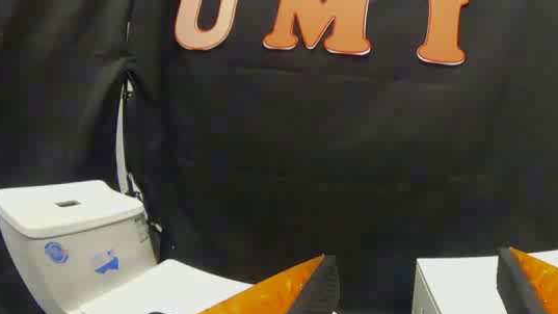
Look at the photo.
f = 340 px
Which is further off, point x=381, y=17 or point x=247, y=40? Tell me briefly.
Answer: point x=247, y=40
What's the camera's distance to point x=304, y=85? Tell me briefly.
Answer: About 116.3 cm from the camera.
Quick one: depth of point x=324, y=140? Tell me briefly.
Answer: The camera is 116.2 cm from point x=324, y=140.
Checking: how far is point x=350, y=141 from my camera right now? Tell me briefly.
Answer: The camera is 113.3 cm from point x=350, y=141.
Say the depth of point x=500, y=72. Tell me briefly.
Answer: Roughly 94.6 cm from the viewpoint.
Estimate the camera's range to point x=197, y=70. Tell me briefly.
Answer: Somewhere near 130.2 cm.
Based on this photo, what's the distance between point x=247, y=40 and point x=197, y=70? Tell me briefly.
Answer: About 24.5 cm, straight-line.
